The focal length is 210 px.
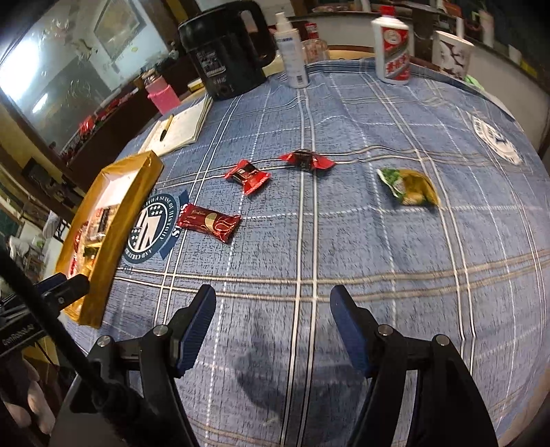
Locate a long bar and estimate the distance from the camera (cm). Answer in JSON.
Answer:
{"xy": [208, 224], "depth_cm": 22.3}

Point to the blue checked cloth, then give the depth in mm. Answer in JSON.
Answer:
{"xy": [343, 240], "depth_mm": 185}

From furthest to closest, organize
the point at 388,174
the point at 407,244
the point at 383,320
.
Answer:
the point at 388,174 → the point at 407,244 → the point at 383,320

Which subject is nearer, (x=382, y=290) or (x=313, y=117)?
(x=382, y=290)

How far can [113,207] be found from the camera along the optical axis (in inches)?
11.43

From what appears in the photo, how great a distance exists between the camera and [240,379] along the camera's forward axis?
0.149m

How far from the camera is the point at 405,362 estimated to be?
53mm

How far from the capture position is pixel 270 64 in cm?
39.5

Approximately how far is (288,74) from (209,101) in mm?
200

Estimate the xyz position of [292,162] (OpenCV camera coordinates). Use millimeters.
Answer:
(22, -80, 231)

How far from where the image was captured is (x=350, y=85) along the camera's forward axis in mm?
320

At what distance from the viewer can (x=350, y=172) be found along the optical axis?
21.8 centimetres

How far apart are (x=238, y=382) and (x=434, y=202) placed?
24.2cm

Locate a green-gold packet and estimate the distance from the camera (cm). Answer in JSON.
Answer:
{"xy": [408, 187], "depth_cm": 17.3}

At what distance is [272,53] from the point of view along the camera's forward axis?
34.5 cm

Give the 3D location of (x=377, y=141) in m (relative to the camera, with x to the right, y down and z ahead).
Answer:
(0.133, -0.116, 0.226)

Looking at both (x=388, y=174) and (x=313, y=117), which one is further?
(x=313, y=117)

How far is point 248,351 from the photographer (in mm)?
160

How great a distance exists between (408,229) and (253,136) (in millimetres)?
249

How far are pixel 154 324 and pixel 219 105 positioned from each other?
444 millimetres
